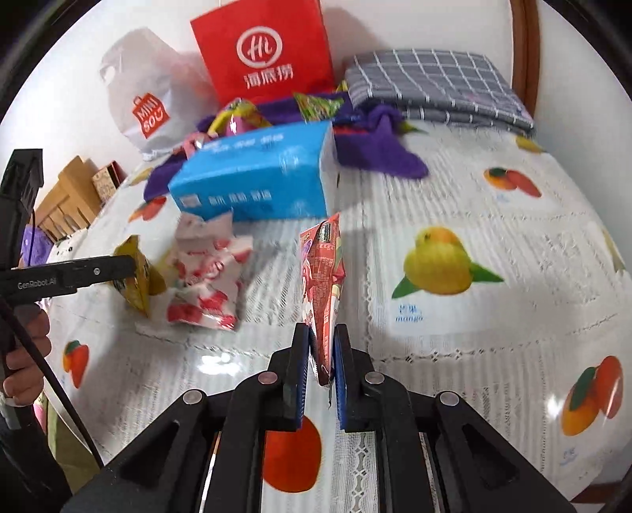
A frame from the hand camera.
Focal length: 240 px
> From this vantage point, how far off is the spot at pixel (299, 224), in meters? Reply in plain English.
The spot at pixel (299, 224) is at a depth of 0.207 m.
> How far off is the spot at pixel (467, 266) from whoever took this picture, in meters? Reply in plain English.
In this image, the depth of the spot at pixel (467, 266) is roughly 0.154 m.
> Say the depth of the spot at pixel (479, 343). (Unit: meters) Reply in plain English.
In this image, the depth of the spot at pixel (479, 343) is roughly 0.120 m.
